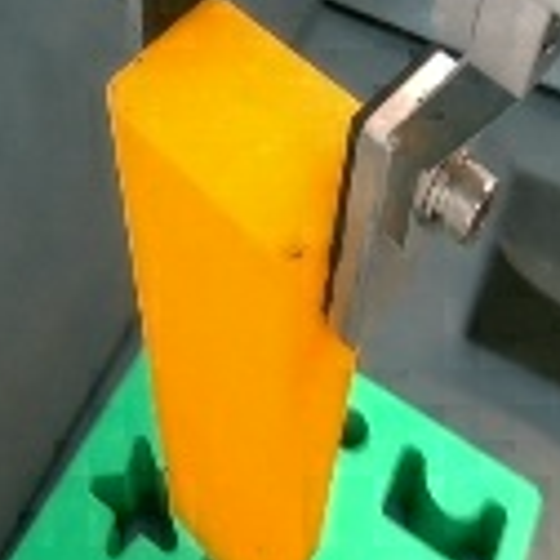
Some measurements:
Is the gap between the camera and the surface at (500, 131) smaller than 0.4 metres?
no
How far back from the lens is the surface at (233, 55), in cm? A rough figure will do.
14
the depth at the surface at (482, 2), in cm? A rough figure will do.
10
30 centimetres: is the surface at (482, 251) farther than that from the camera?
yes
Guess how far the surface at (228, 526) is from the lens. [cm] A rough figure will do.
22
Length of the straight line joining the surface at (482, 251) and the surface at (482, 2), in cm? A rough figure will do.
46
